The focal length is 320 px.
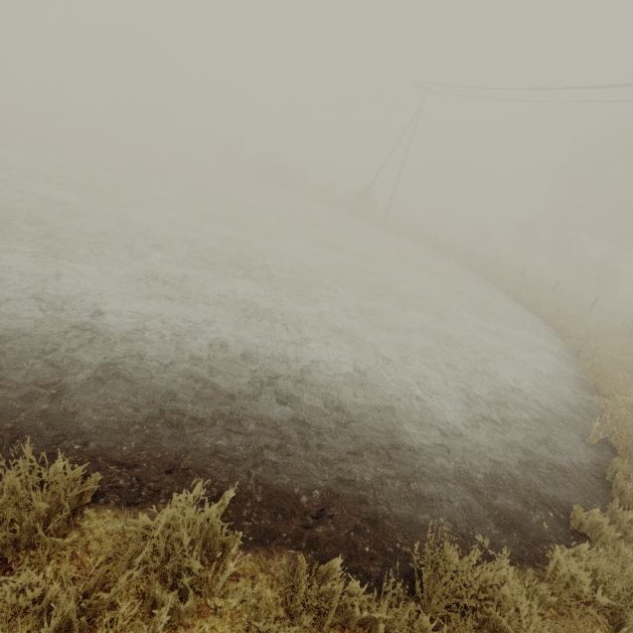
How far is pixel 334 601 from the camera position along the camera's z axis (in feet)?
7.36

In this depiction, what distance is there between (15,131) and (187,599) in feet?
89.2

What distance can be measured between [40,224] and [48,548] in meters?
8.19

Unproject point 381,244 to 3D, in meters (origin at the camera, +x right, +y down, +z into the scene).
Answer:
(4.42, -4.89, 21.74)

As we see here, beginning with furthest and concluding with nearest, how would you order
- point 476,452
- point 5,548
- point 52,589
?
point 476,452 → point 5,548 → point 52,589

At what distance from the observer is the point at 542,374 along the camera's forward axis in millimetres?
8602

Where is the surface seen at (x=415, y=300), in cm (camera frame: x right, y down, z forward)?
(369, -59, 1181)

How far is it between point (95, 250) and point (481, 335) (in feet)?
36.0

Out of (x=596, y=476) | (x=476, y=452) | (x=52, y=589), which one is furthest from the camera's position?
(x=596, y=476)

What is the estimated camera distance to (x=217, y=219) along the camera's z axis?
13.9 metres

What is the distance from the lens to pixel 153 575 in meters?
2.05

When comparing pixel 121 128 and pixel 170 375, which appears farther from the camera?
pixel 121 128

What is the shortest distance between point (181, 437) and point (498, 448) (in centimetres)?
463

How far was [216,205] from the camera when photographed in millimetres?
16811

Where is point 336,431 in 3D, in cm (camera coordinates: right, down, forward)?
(26, 153, 422)

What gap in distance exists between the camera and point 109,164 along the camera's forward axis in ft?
60.0

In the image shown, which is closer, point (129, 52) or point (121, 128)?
point (121, 128)

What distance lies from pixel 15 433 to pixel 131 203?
11268 mm

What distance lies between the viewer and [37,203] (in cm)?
880

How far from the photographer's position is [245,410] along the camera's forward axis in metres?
4.05

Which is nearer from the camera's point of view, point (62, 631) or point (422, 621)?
point (62, 631)
